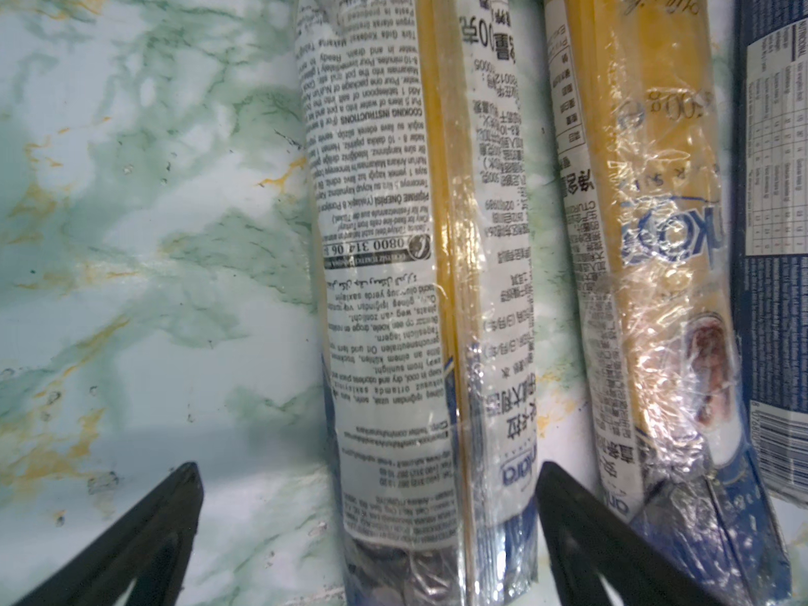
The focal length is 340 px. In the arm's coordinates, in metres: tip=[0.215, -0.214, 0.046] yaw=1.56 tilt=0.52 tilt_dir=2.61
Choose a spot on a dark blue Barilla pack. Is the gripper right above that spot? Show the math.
Dark blue Barilla pack: at (771, 345)
Going straight down, the gripper lands at: (350, 454)
Gap right in the image ≈ 0.212 m
Gap up in the image ≈ 0.020 m
Image right, in the arm's axes = (cos(yaw), sin(yaw)) = (cos(1.56), sin(1.56)) = (0.011, 1.000)
Image up, in the arm's axes = (-sin(yaw), cos(yaw)) = (-1.000, 0.011)
Move = gap right × image right + gap up × image up = 0.212 × (0.011, 1.000) + 0.020 × (-1.000, 0.011) = (-0.018, 0.212) m
Goal = tip + move = (0.215, -0.214) + (-0.018, 0.212) = (0.197, -0.002) m
Distance to move = √((-0.018)² + 0.212²) = 0.213 m
Lined up (within 0.02 m)? 0.213 ≥ 0.02, so no
